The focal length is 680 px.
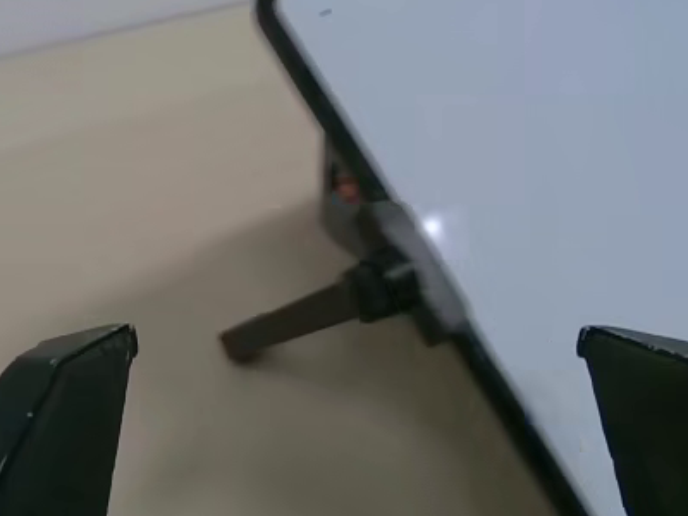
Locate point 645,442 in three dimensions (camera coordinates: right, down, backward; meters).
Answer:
(0.039, 0.024, -0.088)

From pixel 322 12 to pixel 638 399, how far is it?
0.412 feet

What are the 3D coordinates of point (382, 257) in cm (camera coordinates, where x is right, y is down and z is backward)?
(0.8, 0.0, -14.8)

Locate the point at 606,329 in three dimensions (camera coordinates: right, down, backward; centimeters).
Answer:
(4.0, 1.1, -10.5)

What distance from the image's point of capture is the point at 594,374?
4.10 inches

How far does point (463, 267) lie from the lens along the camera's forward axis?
0.157m

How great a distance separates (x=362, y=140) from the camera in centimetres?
16.5

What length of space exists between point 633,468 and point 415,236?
0.072 meters

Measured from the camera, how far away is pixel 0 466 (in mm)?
60

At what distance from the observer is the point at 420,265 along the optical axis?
0.148 m

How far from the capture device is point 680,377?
80mm

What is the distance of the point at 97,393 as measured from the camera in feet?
0.275

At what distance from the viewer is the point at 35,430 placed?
0.065 m

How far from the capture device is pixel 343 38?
0.175 m
